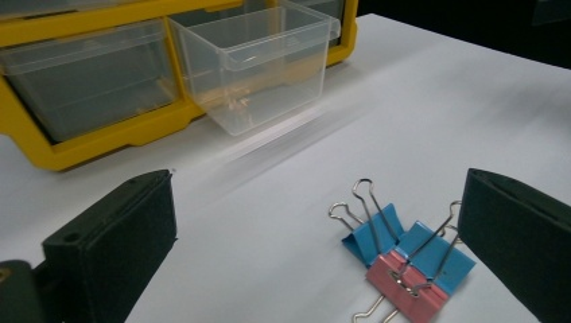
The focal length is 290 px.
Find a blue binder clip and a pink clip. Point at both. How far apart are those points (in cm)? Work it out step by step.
Blue binder clip: pixel (373, 238), depth ≈ 20.0 cm
Pink clip: pixel (419, 299), depth ≈ 17.0 cm
Difference in the image plane ≈ 3.3 cm
Depth difference = 20.0 - 17.0 = 3.0 cm
Total distance = sqrt(difference in the image plane^2 + depth difference^2) = sqrt(3.3^2 + 3.0^2) = 4.5 cm
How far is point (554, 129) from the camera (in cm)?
31.5
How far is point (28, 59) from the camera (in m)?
0.202
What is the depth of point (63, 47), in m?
0.212
